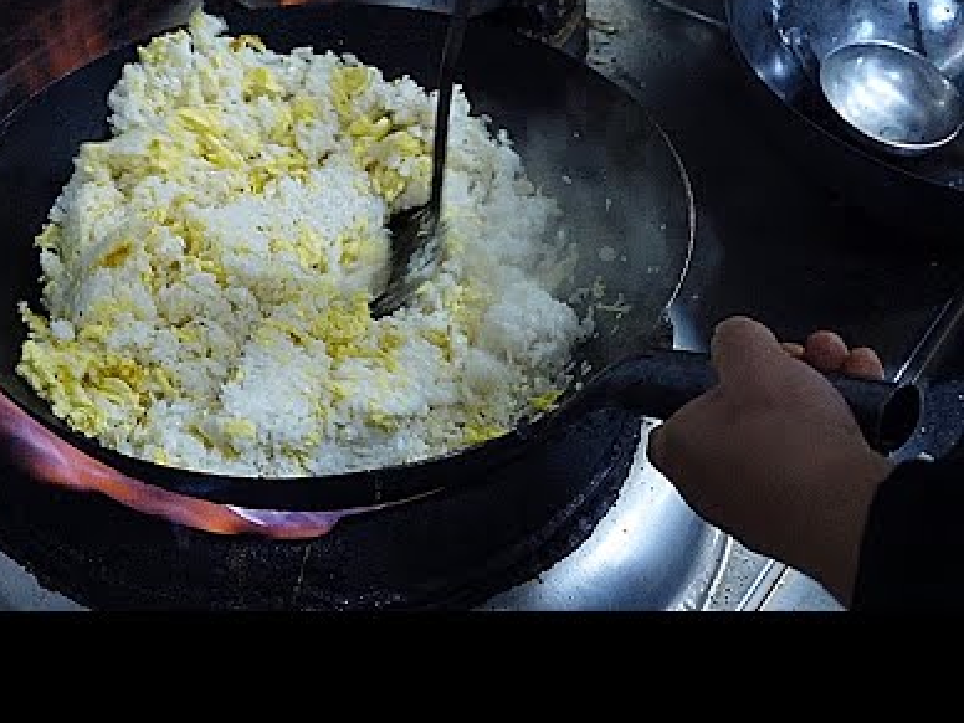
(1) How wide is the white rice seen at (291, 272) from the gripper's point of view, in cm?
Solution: About 29.8 cm
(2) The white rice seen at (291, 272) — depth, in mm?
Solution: About 1159 mm
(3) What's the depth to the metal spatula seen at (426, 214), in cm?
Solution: About 119.5 cm
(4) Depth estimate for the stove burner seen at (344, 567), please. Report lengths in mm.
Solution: About 1111 mm
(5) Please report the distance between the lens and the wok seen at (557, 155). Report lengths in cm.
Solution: About 123.5 cm
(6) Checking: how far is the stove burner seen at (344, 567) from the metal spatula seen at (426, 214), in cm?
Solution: About 20.8 cm
